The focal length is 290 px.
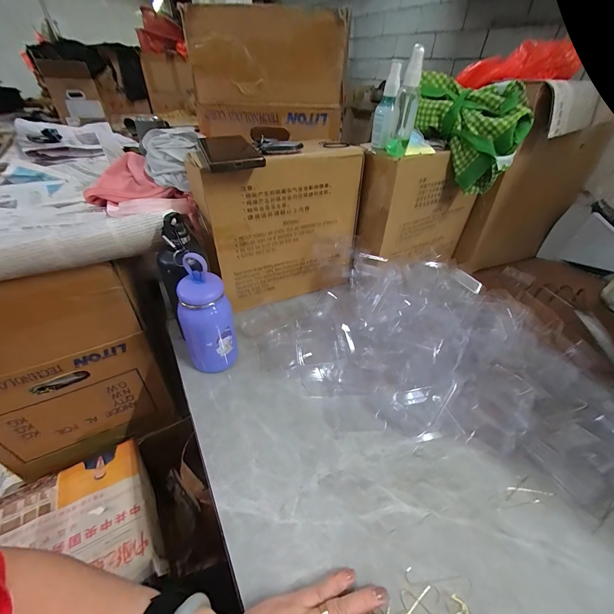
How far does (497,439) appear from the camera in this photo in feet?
1.28

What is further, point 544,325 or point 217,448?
point 544,325

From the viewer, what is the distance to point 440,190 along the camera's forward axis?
22.33 inches

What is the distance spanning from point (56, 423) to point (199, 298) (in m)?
0.47

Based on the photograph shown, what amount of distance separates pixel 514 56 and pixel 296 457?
816mm

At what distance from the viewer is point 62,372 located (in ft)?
1.69

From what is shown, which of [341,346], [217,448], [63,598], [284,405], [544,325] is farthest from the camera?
[544,325]

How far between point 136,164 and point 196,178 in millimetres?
156

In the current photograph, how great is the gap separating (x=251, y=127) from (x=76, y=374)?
0.63 meters

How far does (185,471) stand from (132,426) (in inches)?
7.28

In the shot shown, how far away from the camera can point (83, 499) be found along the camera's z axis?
1.830 ft

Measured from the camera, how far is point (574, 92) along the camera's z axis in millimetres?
534

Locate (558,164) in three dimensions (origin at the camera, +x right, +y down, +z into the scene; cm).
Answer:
(56.4, -31.9, 65.3)

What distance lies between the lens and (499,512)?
33.1 cm

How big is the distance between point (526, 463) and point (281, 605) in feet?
1.08

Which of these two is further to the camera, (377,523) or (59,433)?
(59,433)

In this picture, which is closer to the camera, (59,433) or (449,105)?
(449,105)

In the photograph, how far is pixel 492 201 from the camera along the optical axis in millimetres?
643

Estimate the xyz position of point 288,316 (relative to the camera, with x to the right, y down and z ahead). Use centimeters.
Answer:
(-3.5, 1.7, 54.3)

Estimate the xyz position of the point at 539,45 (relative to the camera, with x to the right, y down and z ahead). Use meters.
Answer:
(0.431, -0.486, 0.541)

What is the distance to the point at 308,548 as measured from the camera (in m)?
0.30

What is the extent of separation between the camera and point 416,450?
37.9cm

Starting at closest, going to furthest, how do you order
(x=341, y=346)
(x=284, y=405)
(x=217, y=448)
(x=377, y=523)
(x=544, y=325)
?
(x=377, y=523)
(x=217, y=448)
(x=284, y=405)
(x=341, y=346)
(x=544, y=325)
